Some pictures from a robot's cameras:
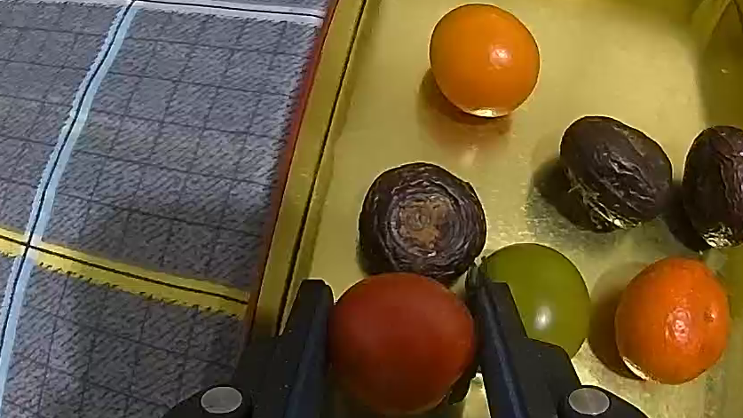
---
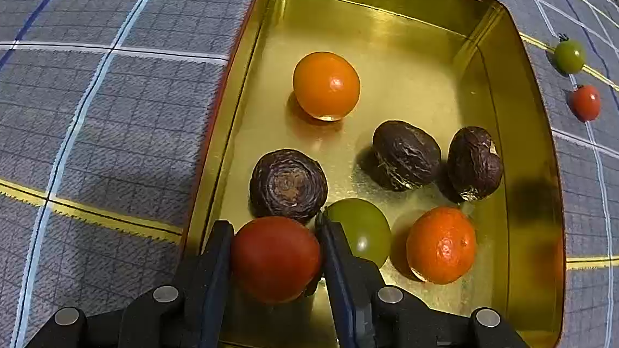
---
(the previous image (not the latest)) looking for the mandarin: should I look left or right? right
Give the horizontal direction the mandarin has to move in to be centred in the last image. left
